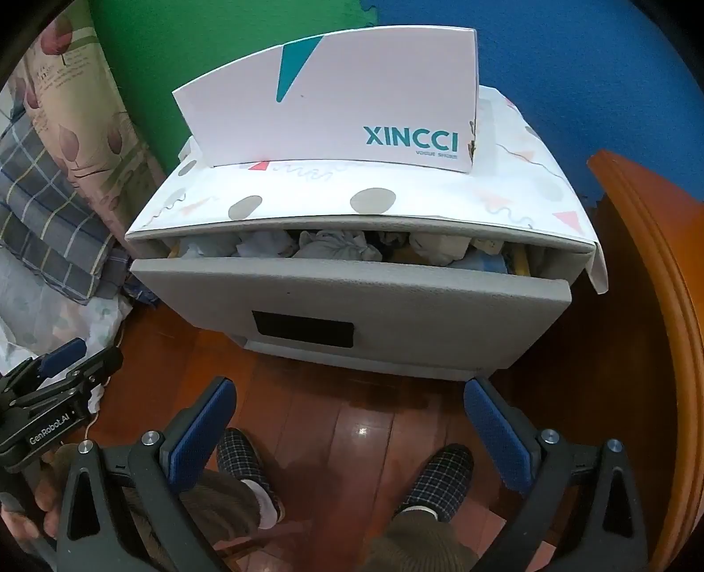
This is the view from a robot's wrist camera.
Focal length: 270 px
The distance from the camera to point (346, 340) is 25.3 cm.
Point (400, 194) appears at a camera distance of 18.3 cm.
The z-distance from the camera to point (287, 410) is 54.3 cm.
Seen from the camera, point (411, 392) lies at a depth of 52.7 cm.
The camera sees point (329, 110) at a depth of 17.8 cm.
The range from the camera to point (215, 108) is 19.6 cm.
